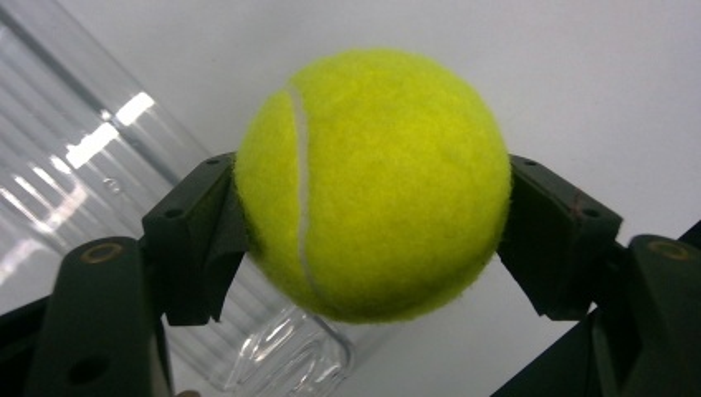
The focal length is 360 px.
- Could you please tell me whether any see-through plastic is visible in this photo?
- Yes, there is.
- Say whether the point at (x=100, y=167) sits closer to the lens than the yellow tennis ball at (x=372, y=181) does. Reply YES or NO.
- NO.
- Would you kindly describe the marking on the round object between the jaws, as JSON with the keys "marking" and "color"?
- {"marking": "curved seam line", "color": "white"}
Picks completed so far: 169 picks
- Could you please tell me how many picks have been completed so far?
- 169 picks
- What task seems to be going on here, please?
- Gripping a tennis ball
